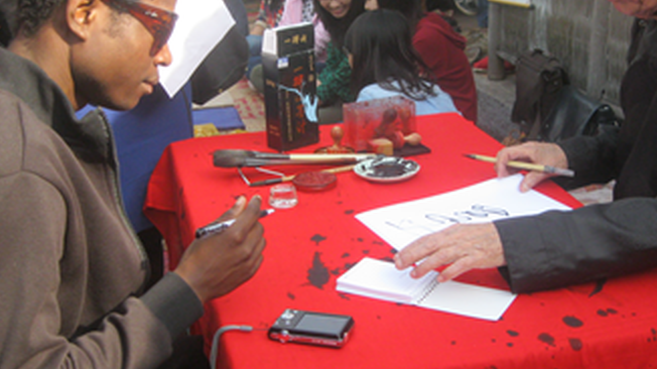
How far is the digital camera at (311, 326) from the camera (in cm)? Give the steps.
Edges: (272, 324), (349, 332)
True span ≈ 12.8 cm
Apparent span = √((349 − 272)² + (332 − 324)²) = 77 px
Focal length ≈ 790 px
Distance from the camera = focal length × true span ÷ apparent span = 790 × 12.8 ÷ 77 = 131.3 cm
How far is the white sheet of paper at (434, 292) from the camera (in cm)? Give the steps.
Edges: (344, 273), (509, 305)
True span ≈ 30.7 cm
Apparent span = √((509 − 344)² + (305 − 273)²) = 168 px
Distance from the camera = focal length × true span ÷ apparent span = 790 × 30.7 ÷ 168 = 144.4 cm
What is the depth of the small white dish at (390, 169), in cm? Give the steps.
Edges: (353, 168), (419, 170)
True span ≈ 16.8 cm
Apparent span = √((419 − 353)² + (170 − 168)²) = 66 px
Distance from the camera = focal length × true span ÷ apparent span = 790 × 16.8 ÷ 66 = 201.1 cm
